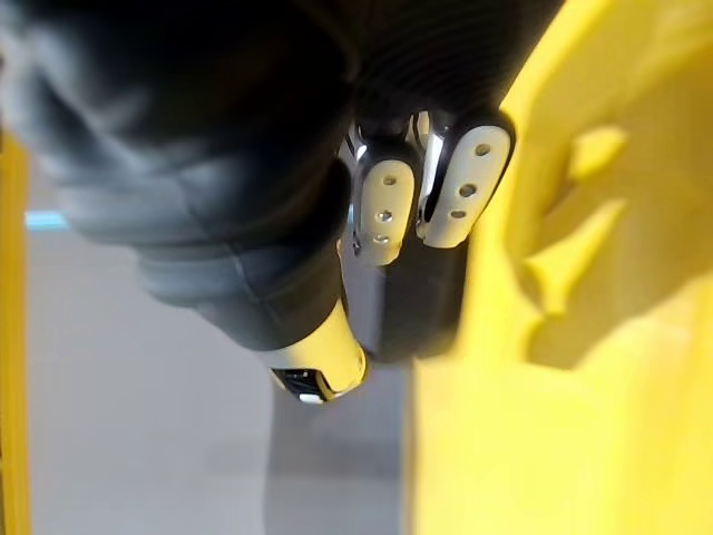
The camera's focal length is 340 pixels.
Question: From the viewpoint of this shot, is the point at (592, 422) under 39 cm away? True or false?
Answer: true

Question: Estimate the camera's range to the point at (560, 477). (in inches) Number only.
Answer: 7

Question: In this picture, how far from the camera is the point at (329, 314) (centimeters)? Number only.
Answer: 9

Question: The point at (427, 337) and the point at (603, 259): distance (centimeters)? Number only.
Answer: 10

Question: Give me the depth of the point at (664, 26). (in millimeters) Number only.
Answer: 132

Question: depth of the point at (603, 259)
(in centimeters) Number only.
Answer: 17

